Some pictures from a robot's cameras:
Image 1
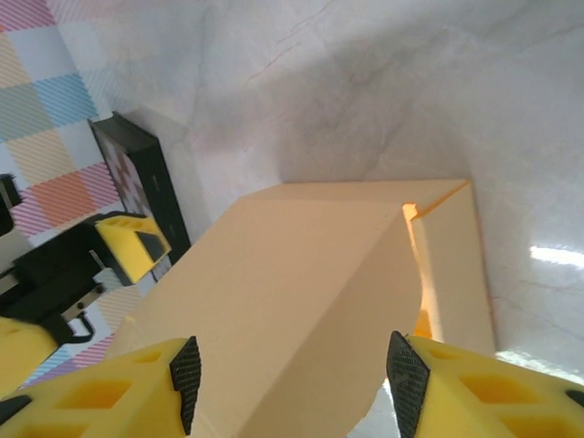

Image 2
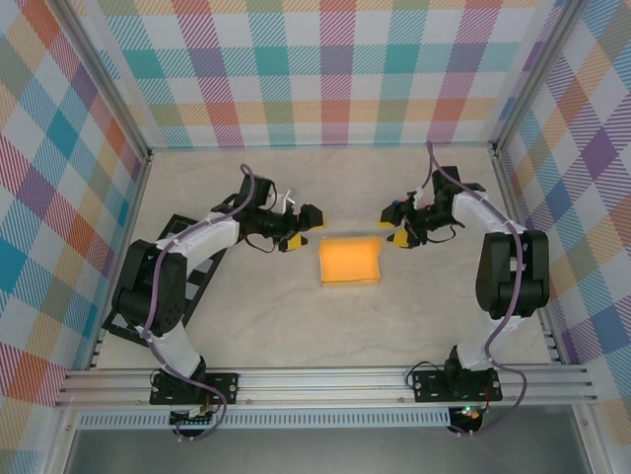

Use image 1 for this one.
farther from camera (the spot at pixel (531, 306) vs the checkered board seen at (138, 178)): the checkered board seen at (138, 178)
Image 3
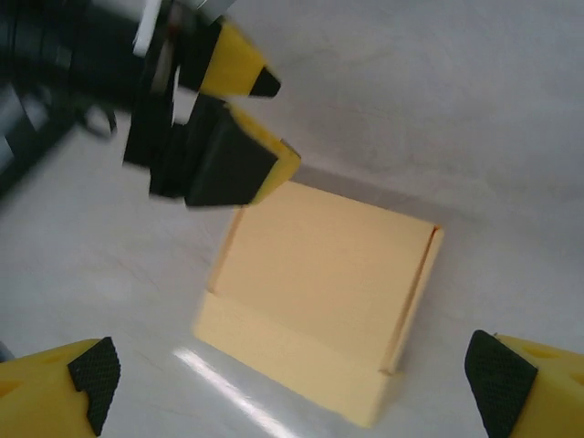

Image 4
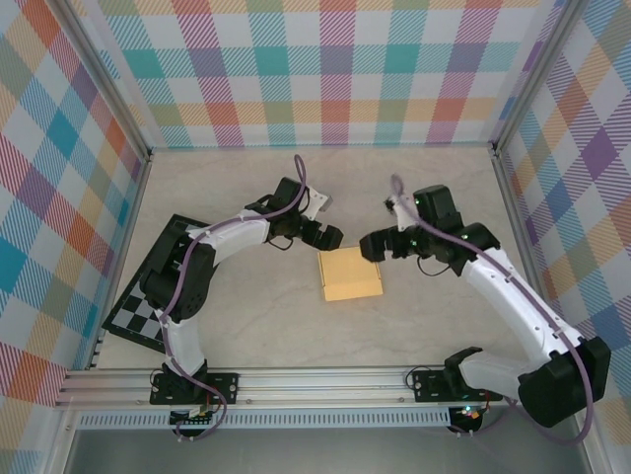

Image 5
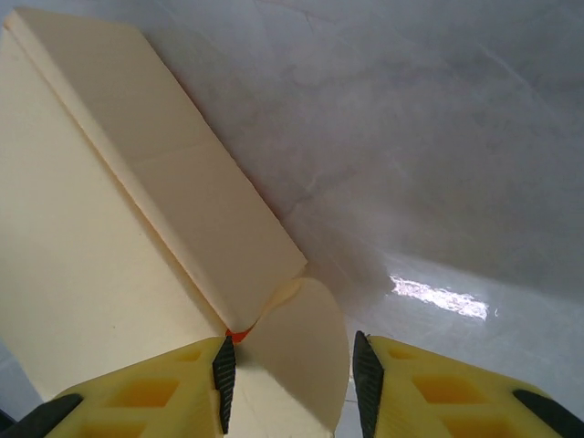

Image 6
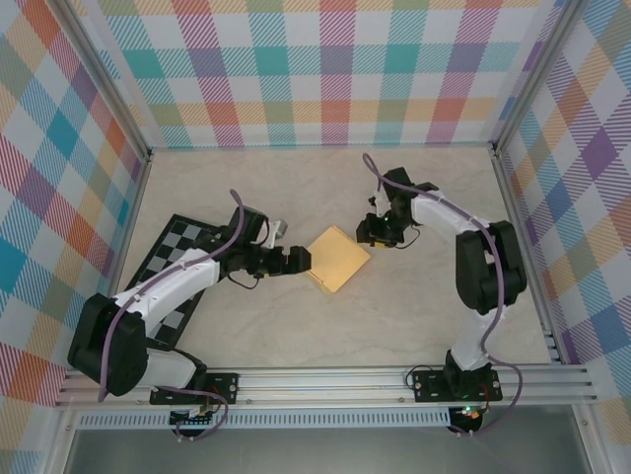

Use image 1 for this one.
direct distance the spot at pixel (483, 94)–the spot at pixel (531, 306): 3.8 inches
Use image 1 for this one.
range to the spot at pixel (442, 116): 6.0 inches
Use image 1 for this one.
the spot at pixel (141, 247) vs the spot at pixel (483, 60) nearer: the spot at pixel (483, 60)
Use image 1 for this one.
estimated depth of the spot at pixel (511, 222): 5.9 inches
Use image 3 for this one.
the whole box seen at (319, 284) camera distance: 9.9 inches
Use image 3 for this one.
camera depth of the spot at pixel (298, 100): 13.5 inches
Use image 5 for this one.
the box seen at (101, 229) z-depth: 3.9 inches
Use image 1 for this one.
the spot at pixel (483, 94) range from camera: 5.4 inches
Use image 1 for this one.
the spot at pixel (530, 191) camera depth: 5.4 inches
